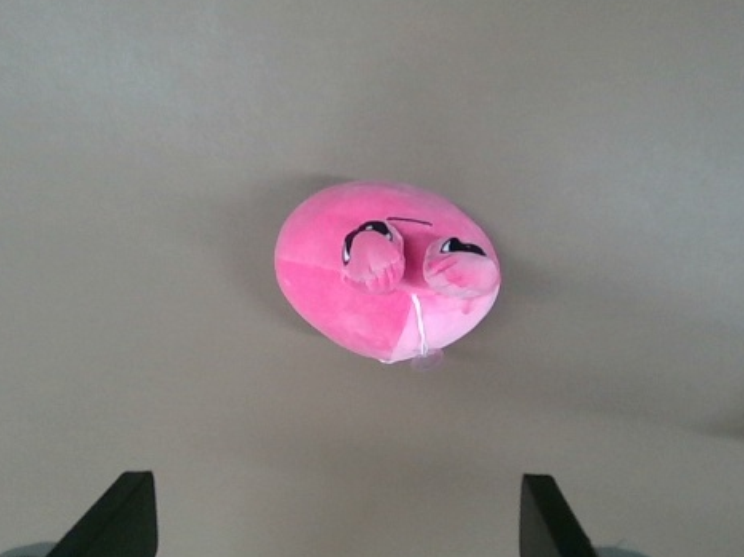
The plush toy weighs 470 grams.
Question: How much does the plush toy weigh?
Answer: The plush toy weighs 470 grams.

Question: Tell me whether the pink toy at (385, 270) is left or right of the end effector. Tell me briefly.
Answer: Right, I think.

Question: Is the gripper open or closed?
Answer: It is open.

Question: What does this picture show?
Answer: A pink plush toy with black-and-white eyes lies on a plain greyish-beige surface, with two dark gripper fingers at the bottom edge.

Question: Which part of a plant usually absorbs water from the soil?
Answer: The roots

